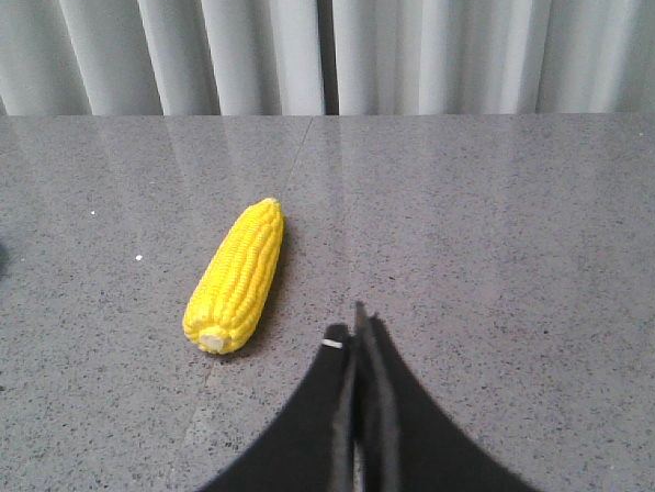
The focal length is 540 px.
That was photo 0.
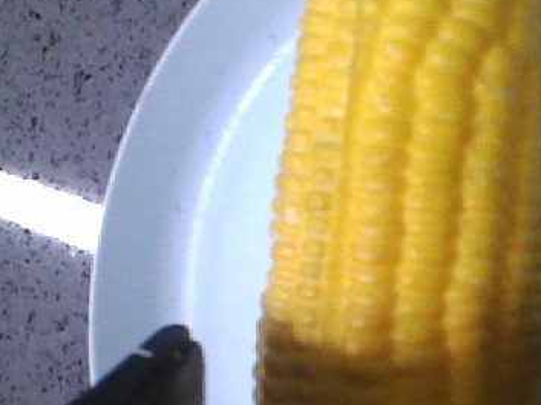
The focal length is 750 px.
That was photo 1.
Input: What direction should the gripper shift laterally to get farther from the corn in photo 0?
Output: Right.
